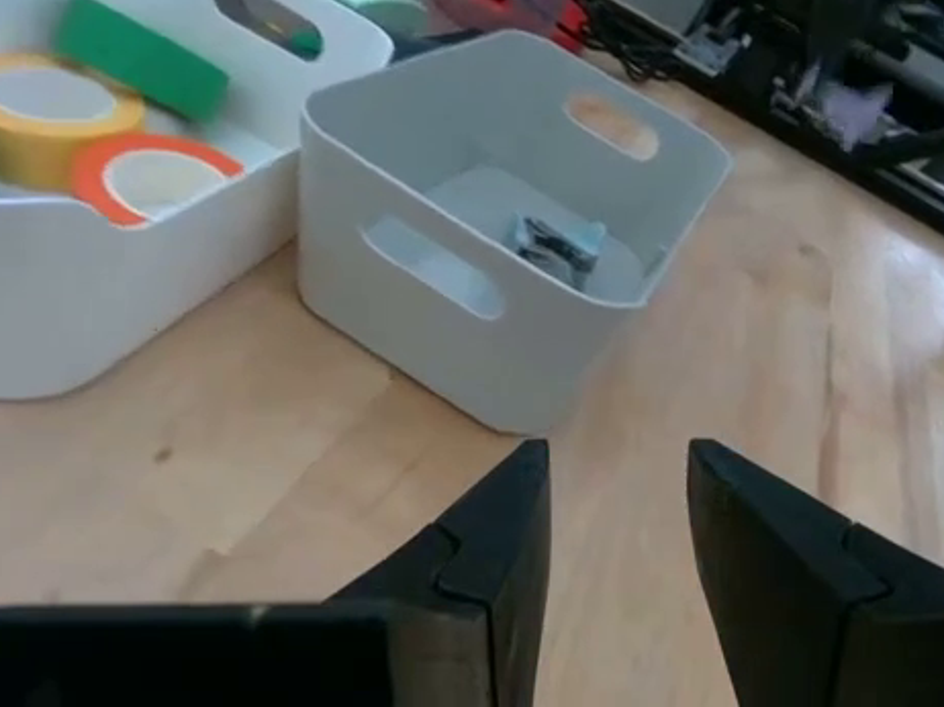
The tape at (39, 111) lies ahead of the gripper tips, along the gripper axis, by 6.4 in.
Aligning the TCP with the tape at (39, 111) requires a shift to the left.
